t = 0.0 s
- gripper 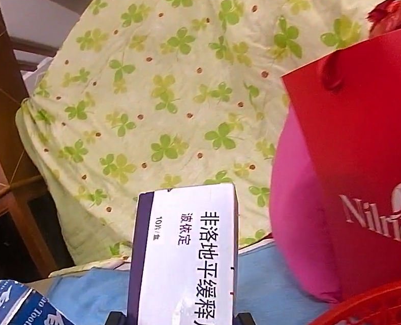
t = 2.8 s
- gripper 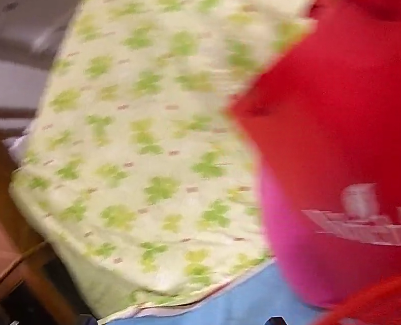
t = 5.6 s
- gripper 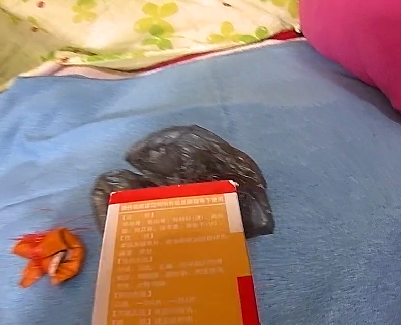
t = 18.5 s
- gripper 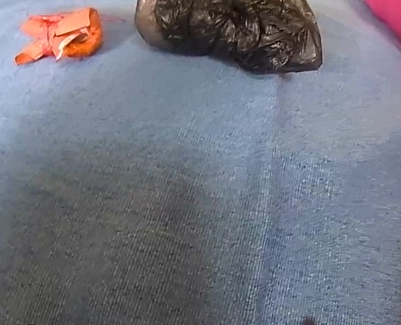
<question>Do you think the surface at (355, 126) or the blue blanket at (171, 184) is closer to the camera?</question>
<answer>The blue blanket at (171, 184).</answer>
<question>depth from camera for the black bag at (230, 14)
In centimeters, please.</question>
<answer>18.3 centimetres.</answer>
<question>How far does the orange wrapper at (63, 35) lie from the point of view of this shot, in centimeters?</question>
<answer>20.7 centimetres.</answer>
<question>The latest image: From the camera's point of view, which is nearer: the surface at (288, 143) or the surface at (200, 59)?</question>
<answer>The surface at (288, 143).</answer>
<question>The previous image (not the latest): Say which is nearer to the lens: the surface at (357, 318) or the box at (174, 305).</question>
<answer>The box at (174, 305).</answer>
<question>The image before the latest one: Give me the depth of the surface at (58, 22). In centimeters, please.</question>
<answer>62.4 centimetres.</answer>
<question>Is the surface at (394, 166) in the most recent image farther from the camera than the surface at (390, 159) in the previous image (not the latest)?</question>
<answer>No.</answer>
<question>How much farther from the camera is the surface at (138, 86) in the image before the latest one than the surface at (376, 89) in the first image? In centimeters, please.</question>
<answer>30.6 centimetres.</answer>
